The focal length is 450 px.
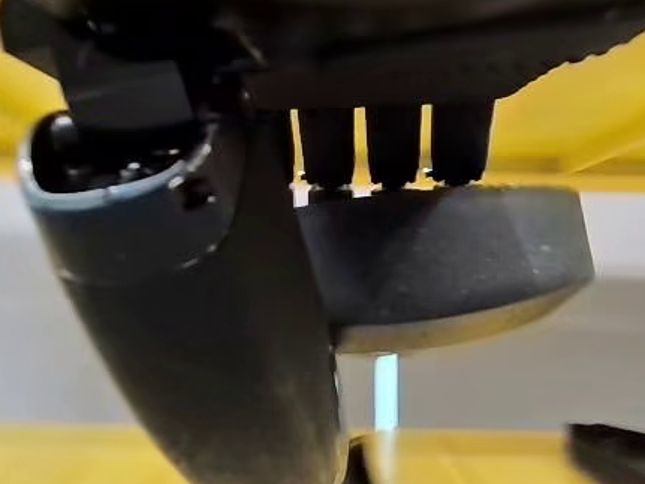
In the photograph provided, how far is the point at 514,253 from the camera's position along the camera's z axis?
8.2cm

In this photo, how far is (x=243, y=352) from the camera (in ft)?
0.203

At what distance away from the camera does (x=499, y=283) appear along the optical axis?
0.263ft

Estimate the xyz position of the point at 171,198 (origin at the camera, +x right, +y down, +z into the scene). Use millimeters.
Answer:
(-17, -5, 51)

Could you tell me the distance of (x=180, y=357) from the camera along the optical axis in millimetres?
60

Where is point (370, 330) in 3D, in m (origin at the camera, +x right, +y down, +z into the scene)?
(0.008, 0.015, 0.079)

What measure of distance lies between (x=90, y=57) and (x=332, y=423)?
0.065m

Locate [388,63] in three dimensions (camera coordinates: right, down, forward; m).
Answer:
(0.009, -0.023, 0.057)

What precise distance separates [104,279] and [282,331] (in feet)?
0.077

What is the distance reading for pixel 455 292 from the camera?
0.260 feet

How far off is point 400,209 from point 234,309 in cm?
3.9

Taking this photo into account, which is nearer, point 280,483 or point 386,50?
point 386,50

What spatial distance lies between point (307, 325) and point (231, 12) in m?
0.043

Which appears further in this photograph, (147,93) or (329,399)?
(329,399)

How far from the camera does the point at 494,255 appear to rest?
3.20 inches

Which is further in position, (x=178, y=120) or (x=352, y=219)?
(x=352, y=219)

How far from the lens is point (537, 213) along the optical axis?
0.283 ft

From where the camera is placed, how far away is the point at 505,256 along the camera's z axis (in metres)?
0.081

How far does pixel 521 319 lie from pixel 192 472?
6.4 cm

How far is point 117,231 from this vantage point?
5.2 cm
